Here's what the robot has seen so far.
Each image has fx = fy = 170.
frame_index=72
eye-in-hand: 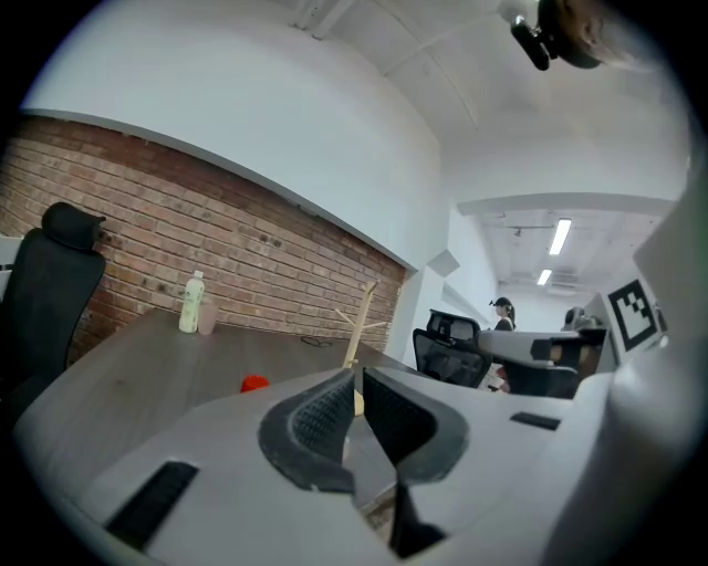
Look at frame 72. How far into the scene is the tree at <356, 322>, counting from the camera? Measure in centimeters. 42.7 centimetres
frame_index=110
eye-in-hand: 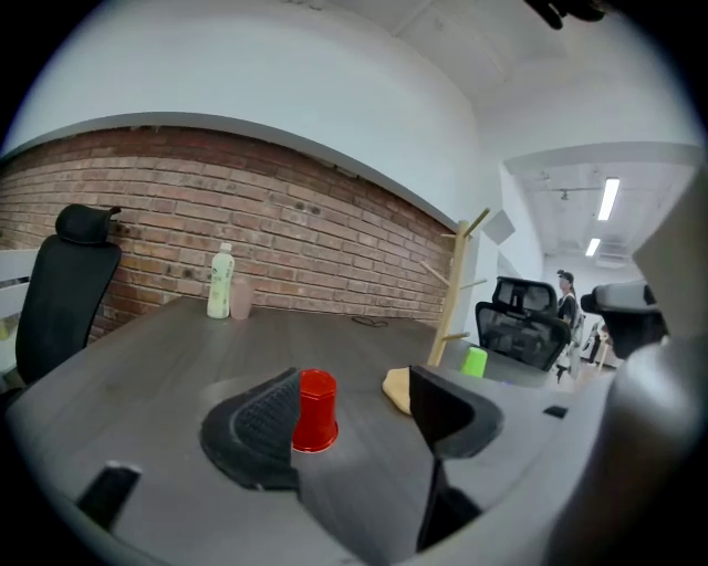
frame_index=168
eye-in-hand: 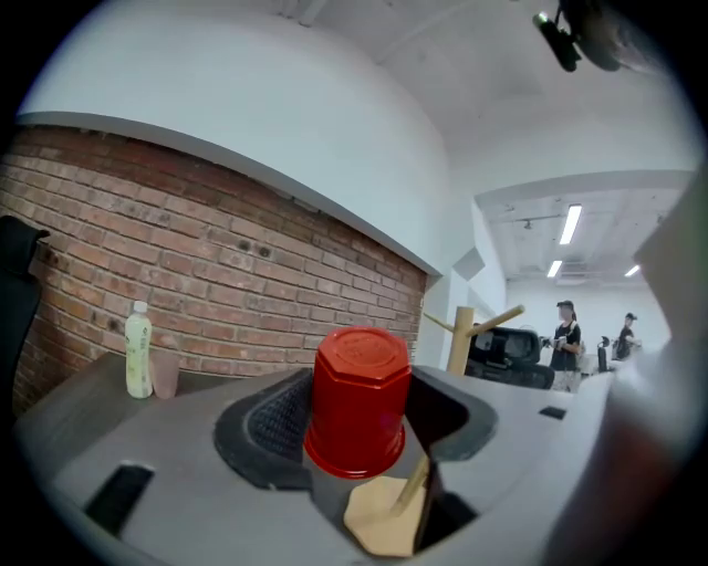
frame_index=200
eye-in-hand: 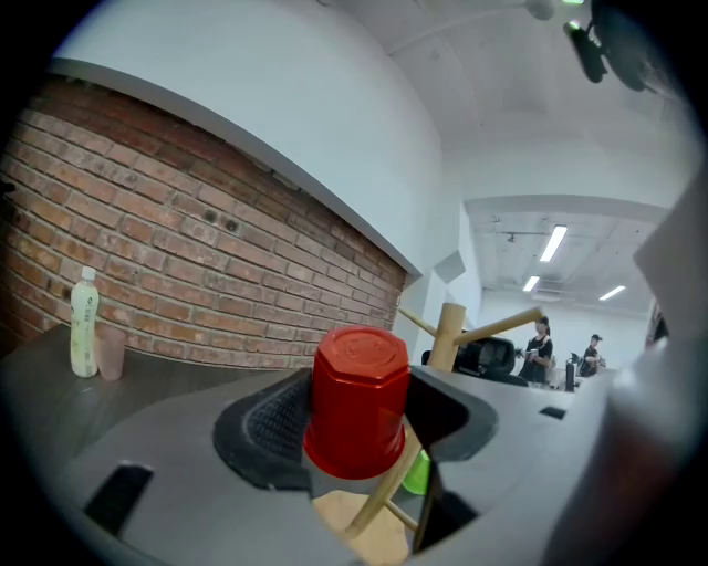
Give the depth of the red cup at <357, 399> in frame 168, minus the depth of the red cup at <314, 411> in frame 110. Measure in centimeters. -6.8 centimetres
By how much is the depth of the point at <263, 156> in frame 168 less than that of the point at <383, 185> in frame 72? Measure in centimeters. 62.3 centimetres
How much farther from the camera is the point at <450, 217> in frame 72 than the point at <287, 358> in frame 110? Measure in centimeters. 93.7 centimetres
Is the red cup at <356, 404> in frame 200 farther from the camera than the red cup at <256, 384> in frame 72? No
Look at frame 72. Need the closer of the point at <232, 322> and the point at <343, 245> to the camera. The point at <232, 322>
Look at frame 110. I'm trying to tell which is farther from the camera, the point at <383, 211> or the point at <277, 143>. The point at <383, 211>
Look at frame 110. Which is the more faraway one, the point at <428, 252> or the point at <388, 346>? The point at <428, 252>
